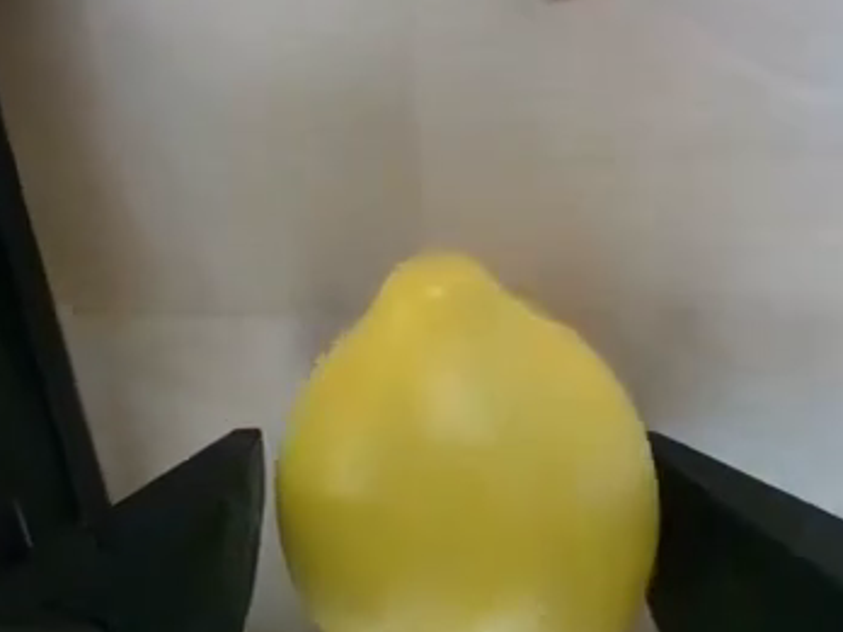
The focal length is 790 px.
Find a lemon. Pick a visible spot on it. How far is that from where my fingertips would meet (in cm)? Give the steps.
Where the fingertips would meet: at (424, 460), depth ≈ 11.0 cm
Lemon: at (466, 492), depth ≈ 8.1 cm
Forward = object depth - fingertip depth = 8.1 - 11.0 = -2.9 cm
Right of the fingertips ≈ 0.2 cm
Down from the fingertips ≈ -0.2 cm
Total distance = sqrt(forward^2 + right^2 + down^2) = sqrt((-2.9)^2 + 0.2^2 + (-0.2)^2) = 2.9 cm
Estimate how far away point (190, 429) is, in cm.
12.9
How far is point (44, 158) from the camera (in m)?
0.110
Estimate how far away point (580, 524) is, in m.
0.081
